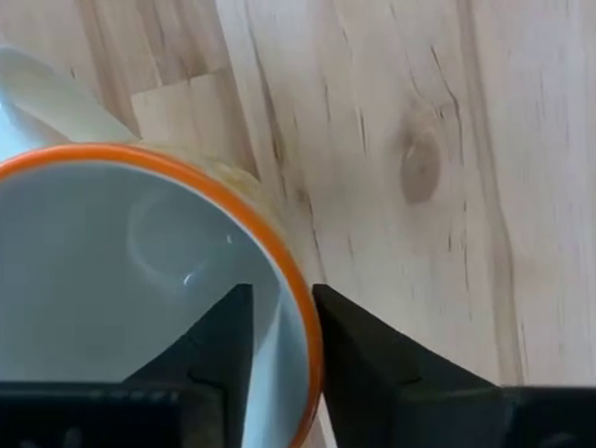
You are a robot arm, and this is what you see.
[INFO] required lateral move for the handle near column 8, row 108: Left.
